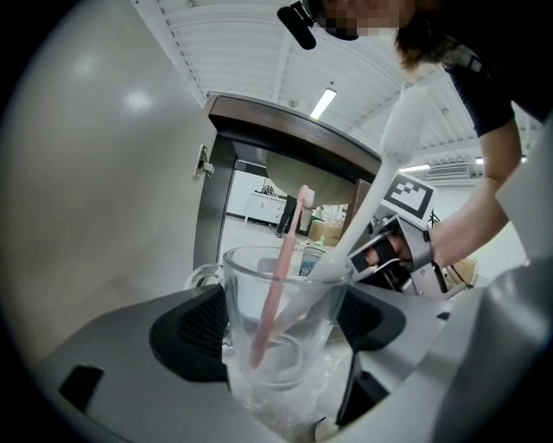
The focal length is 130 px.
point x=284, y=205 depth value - 332.7 cm
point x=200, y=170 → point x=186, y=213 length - 7.9 cm
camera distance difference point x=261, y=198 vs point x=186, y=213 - 305.7 cm
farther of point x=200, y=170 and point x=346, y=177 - point x=346, y=177
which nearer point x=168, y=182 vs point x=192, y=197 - point x=168, y=182
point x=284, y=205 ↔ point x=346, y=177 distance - 304.5 cm
